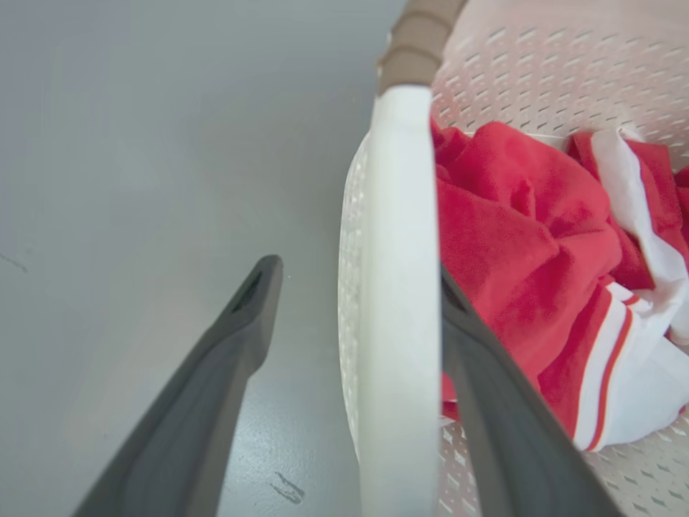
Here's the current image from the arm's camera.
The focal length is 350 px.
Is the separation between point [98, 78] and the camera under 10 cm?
No
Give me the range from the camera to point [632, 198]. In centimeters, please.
Maybe 17.7 cm.
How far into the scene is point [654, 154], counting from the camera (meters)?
Approximately 0.183 m.
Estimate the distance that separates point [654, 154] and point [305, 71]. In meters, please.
My estimate is 0.198 m.
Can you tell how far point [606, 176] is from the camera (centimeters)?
About 18.3 cm from the camera.
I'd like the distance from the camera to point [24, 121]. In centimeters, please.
The depth is 22.2 cm.
